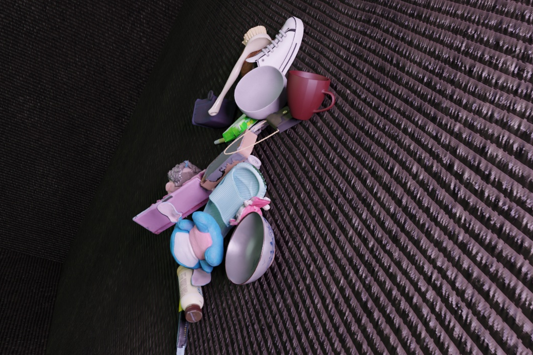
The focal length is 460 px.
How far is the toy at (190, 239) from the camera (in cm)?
109.8
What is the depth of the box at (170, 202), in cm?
128.0
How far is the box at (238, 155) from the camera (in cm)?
115.9
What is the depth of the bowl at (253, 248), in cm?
92.6
